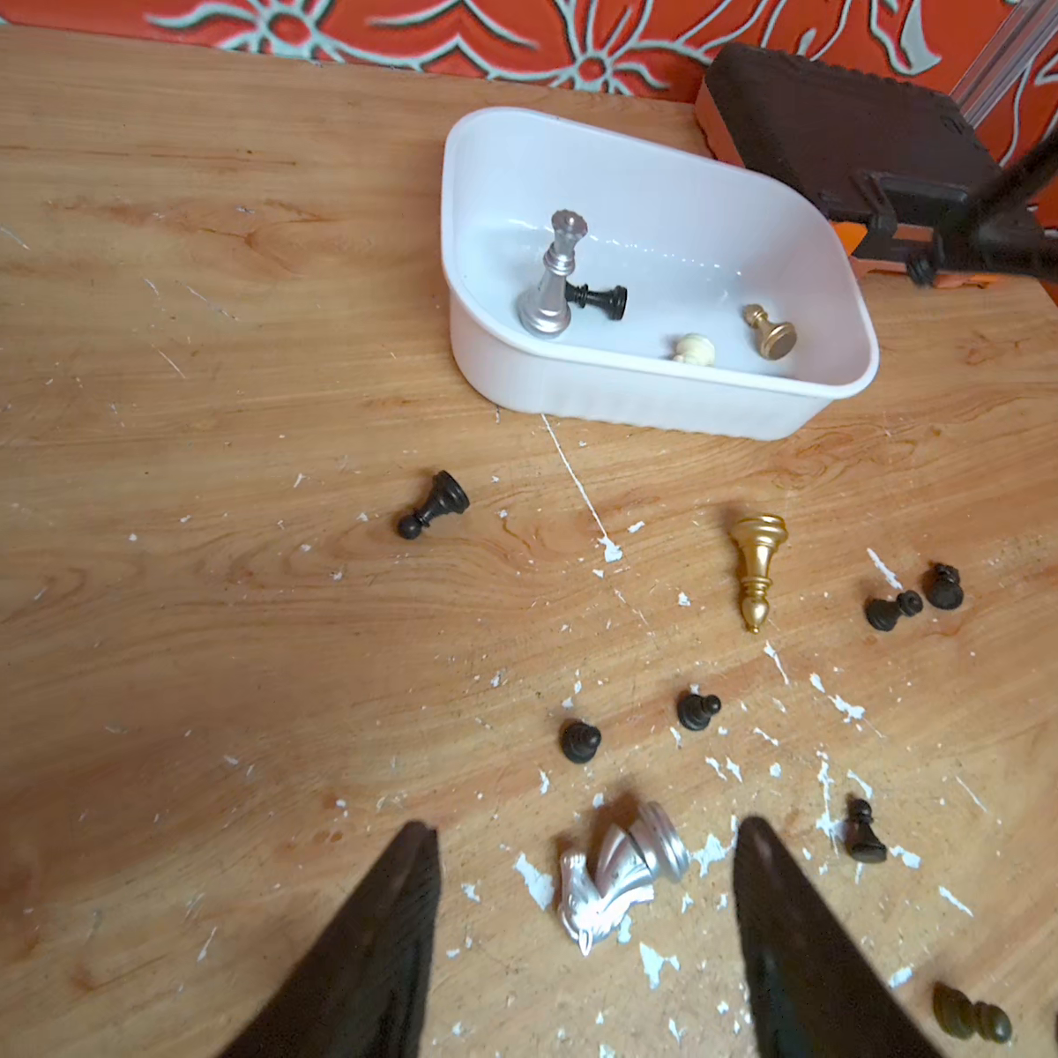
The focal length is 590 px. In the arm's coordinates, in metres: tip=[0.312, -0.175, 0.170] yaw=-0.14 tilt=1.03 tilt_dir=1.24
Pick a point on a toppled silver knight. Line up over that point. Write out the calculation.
Toppled silver knight: at (622, 871)
Spot straight below the gripper: (459, 868)
Offset right in the picture ≈ 0.058 m
Offset up in the picture ≈ -0.001 m
Picture right, in the arm's axes = (cos(yaw), sin(yaw)) = (cos(-0.14), sin(-0.14)) = (0.990, -0.140)
Picture up, in the arm's axes = (-sin(yaw), cos(yaw)) = (0.140, 0.990)
Move = offset right × picture right + offset up × picture up = 0.058 × (0.990, -0.140) + (-0.001) × (0.140, 0.990) = (0.057, -0.009) m
Goal = tip + move = (0.312, -0.175) + (0.057, -0.009) = (0.369, -0.184) m
Distance to move = √(0.057² + (-0.009)²) = 0.058 m
Lined up already (within 0.02 m)? 0.058 ≥ 0.02, so no
